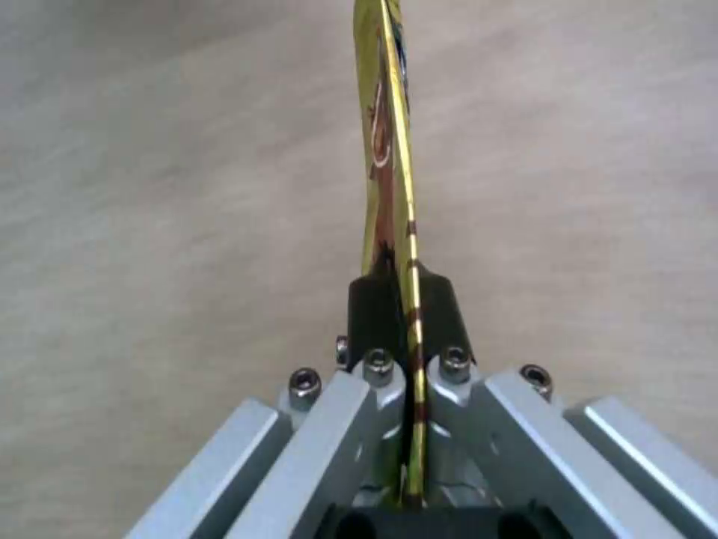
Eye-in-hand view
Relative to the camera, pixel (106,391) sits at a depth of 21.1 centimetres.
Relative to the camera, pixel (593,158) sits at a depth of 33.7 centimetres.
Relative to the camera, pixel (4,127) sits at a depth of 26.7 centimetres.
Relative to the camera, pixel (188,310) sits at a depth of 23.4 centimetres.
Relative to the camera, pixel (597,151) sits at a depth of 34.1 centimetres.
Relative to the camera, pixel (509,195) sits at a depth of 30.7 centimetres.
